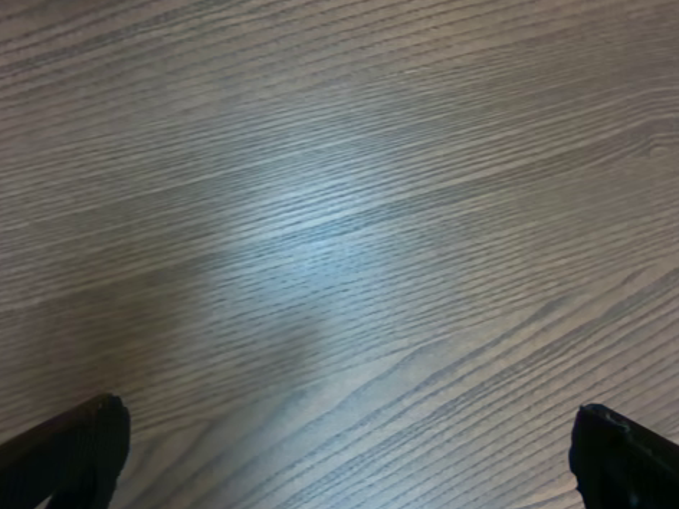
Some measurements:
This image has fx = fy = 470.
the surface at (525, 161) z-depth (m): 0.316
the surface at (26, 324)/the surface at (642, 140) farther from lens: surface at (642, 140)
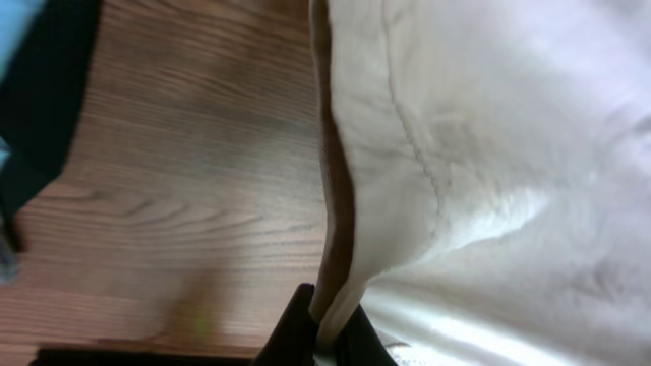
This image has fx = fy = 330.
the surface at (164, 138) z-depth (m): 0.253
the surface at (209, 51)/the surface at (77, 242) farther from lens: surface at (77, 242)
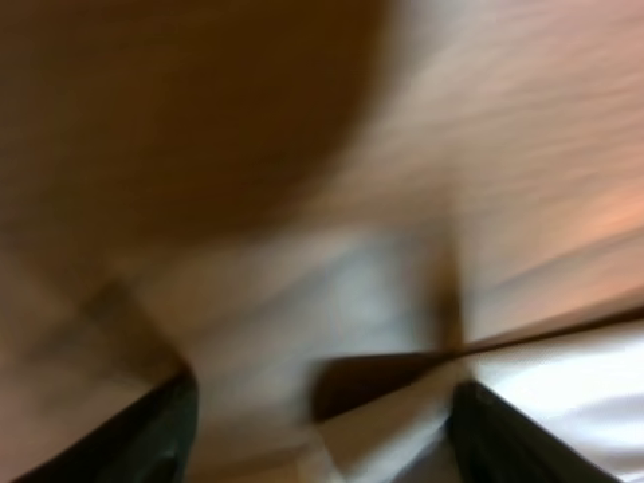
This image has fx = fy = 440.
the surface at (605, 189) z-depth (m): 0.076
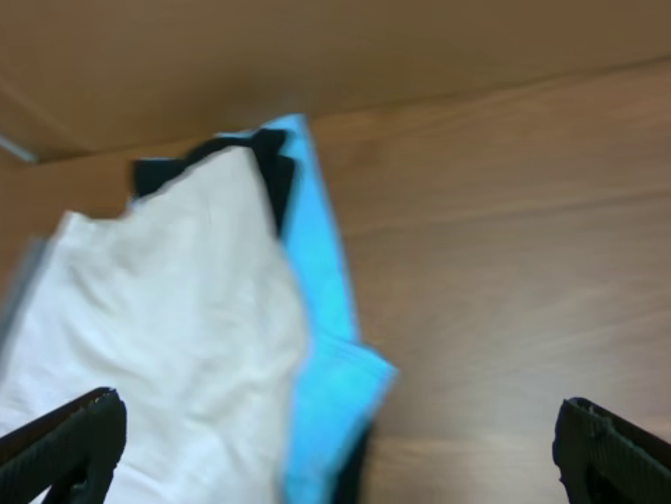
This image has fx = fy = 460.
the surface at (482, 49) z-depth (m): 0.472
